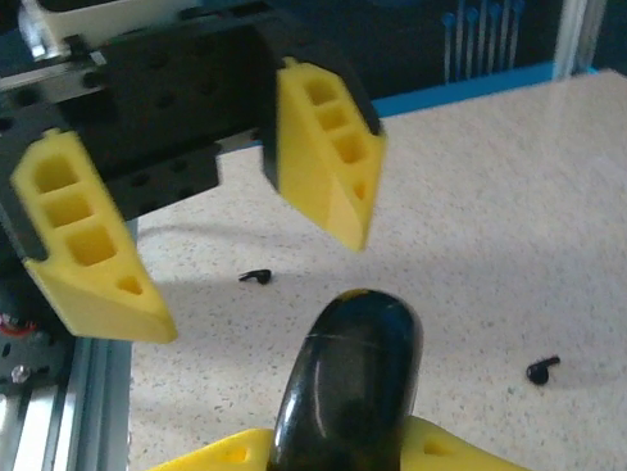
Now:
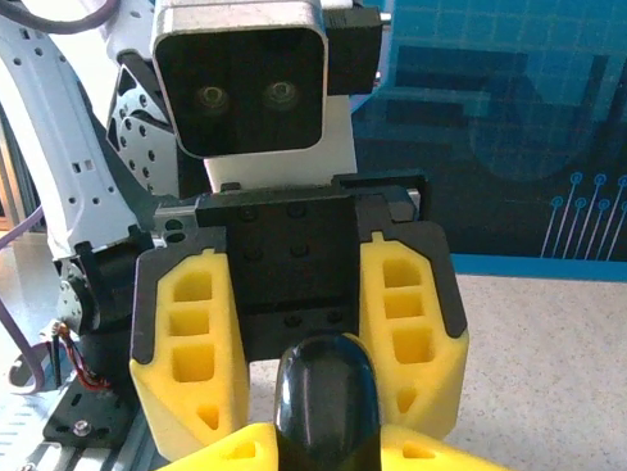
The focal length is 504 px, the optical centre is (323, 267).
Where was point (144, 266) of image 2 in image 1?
moved
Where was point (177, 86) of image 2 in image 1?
moved
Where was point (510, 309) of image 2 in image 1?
[425, 141]
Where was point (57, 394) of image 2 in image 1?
out of view
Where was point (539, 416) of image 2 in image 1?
[468, 230]
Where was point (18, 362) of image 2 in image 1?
out of view
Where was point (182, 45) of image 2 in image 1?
moved
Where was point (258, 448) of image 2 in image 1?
on the gripper
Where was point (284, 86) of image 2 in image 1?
out of view
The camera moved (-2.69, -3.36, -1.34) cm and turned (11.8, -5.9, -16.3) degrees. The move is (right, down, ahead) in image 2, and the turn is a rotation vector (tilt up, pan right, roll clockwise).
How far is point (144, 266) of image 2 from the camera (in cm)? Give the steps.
Same point in image 1: it moved, so can't triangulate
Depth by eye ≈ 14.4 cm
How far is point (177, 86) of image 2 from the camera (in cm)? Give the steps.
Same point in image 1: it moved, so can't triangulate
Depth by eye ≈ 12.5 cm
